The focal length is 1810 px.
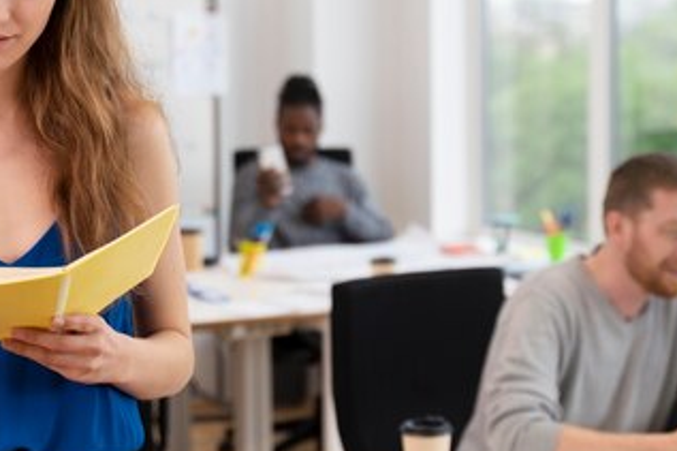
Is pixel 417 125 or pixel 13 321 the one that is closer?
pixel 13 321

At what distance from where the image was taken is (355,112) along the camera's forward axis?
7.57m

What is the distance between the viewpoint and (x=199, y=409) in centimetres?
727

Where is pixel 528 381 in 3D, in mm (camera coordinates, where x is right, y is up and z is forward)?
(340, -279, 3238)

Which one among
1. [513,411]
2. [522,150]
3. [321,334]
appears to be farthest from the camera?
[522,150]

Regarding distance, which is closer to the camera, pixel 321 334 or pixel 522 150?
pixel 321 334

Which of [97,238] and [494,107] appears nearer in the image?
[97,238]

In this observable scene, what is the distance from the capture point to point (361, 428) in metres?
3.33

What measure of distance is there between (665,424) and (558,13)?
3731 millimetres

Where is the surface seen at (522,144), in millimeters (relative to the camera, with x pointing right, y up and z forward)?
(754, 333, 7401)

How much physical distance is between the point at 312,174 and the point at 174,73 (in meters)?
0.87

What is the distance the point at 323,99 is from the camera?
731cm

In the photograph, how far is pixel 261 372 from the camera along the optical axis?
5349 mm

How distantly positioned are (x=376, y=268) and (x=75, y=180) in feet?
11.8

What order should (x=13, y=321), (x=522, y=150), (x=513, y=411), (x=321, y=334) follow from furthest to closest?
(x=522, y=150), (x=321, y=334), (x=513, y=411), (x=13, y=321)

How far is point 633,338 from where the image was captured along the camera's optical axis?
3460mm

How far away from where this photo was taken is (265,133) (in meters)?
7.59

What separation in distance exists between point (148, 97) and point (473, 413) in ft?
5.49

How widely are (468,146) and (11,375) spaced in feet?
19.2

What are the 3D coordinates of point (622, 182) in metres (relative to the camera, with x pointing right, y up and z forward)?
(0.54, 0.08, 3.42)

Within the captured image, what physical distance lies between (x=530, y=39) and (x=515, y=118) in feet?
1.13

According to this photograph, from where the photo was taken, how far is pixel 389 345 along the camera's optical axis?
134 inches

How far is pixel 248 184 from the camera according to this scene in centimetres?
637
